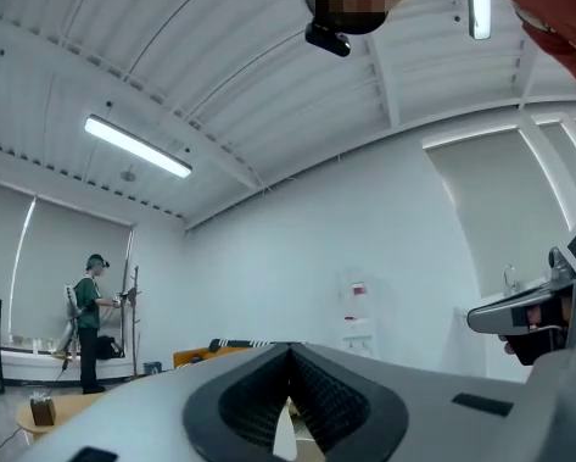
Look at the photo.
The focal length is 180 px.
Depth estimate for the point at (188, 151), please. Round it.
7 feet
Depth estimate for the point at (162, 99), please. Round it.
5 feet
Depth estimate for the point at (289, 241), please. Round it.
7 feet
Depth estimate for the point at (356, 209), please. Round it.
6 feet
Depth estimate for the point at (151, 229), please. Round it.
9 feet
